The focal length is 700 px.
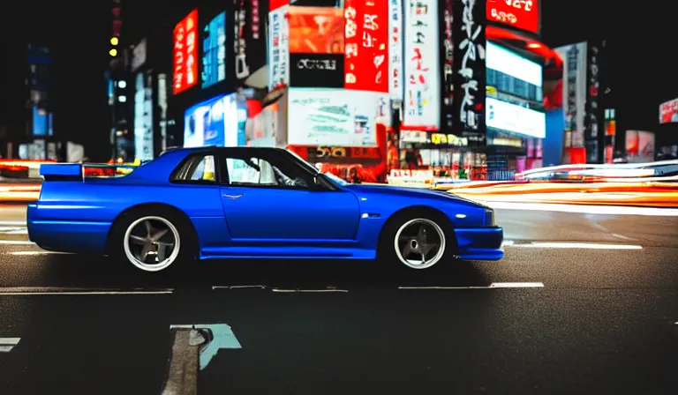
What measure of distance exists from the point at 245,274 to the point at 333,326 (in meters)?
2.49

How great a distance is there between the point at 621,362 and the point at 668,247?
22.2 feet

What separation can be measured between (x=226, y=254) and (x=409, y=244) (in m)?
1.77

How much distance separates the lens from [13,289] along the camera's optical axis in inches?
235

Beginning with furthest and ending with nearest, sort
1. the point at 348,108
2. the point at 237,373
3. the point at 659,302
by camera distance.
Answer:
the point at 348,108
the point at 659,302
the point at 237,373

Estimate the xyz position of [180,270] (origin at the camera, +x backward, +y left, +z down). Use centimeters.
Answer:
(-668, 151, 70)

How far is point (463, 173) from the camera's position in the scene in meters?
55.7

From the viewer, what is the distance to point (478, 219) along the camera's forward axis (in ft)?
22.5

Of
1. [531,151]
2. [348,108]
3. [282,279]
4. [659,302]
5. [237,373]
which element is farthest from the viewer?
[531,151]

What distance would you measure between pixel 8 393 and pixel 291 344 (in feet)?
5.12

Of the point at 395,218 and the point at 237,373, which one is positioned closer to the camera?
the point at 237,373

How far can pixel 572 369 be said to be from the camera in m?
3.61

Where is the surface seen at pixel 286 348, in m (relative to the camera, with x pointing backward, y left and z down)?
(-4.05, 0.30, 0.88)

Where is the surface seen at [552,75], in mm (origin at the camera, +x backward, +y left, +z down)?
(-74000, -22543, -12928)

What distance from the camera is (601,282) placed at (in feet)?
21.4

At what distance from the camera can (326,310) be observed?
5176mm

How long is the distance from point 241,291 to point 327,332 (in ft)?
5.61

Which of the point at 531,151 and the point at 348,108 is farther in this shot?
the point at 531,151

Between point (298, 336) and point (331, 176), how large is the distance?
9.68ft

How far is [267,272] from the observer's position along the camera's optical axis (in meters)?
7.16

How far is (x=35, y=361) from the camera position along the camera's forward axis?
3.76 metres

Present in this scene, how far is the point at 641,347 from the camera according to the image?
408cm

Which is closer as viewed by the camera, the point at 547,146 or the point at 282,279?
the point at 282,279
